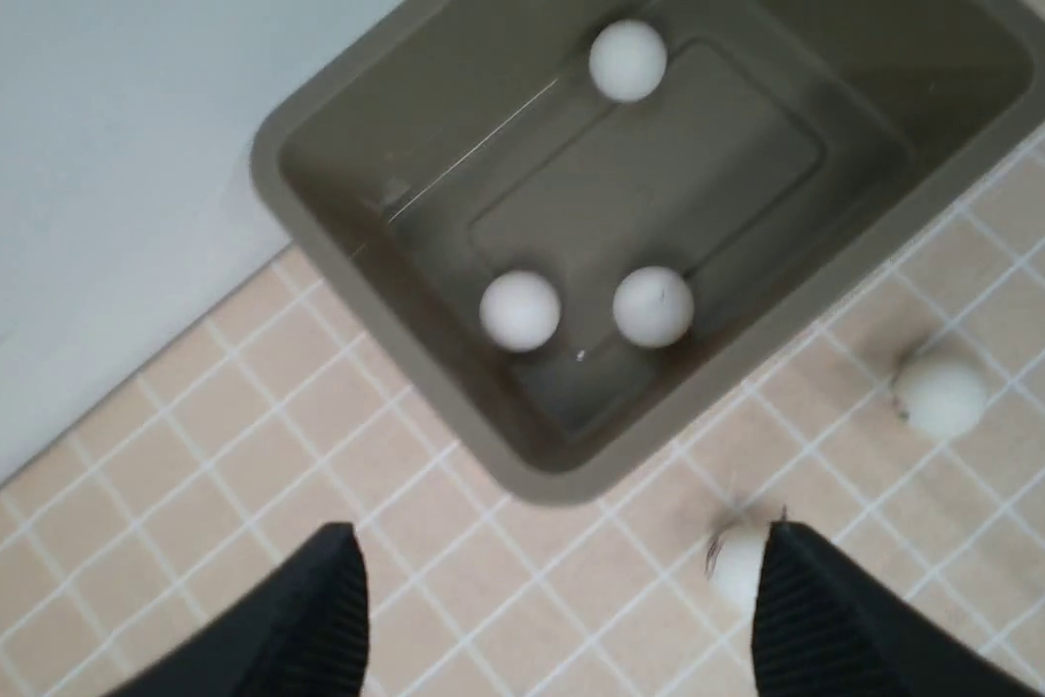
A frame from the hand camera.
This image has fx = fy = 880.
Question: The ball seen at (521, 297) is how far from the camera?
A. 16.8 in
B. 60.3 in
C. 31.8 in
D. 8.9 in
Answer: A.

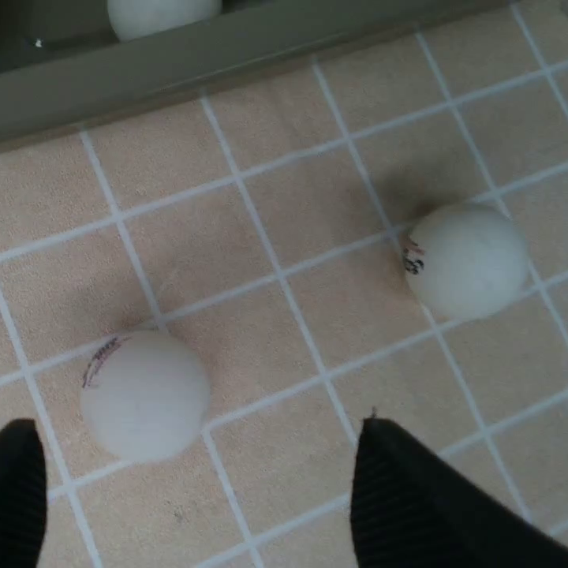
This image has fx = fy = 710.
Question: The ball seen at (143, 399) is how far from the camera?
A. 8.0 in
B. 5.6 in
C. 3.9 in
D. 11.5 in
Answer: A.

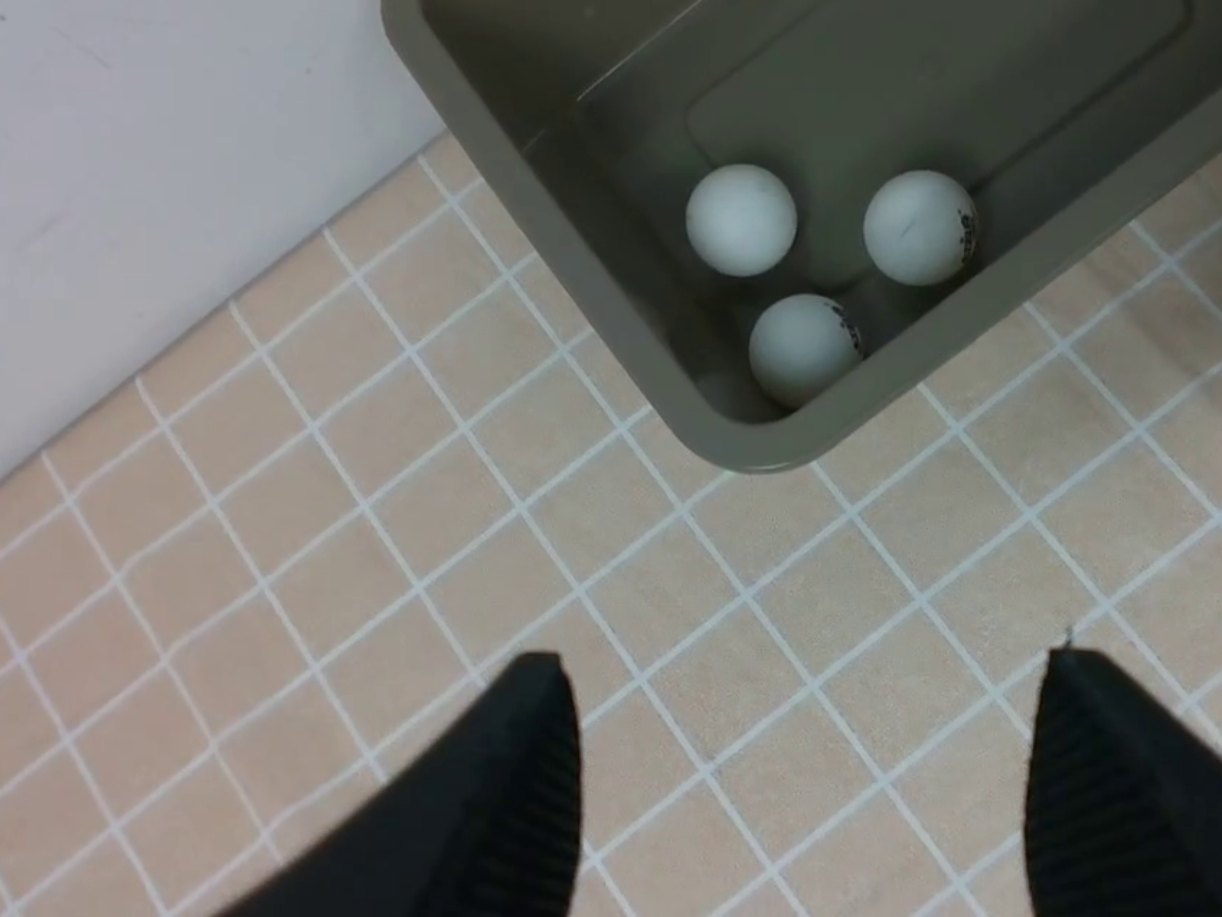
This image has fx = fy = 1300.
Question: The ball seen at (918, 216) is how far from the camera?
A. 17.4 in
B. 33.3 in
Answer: A.

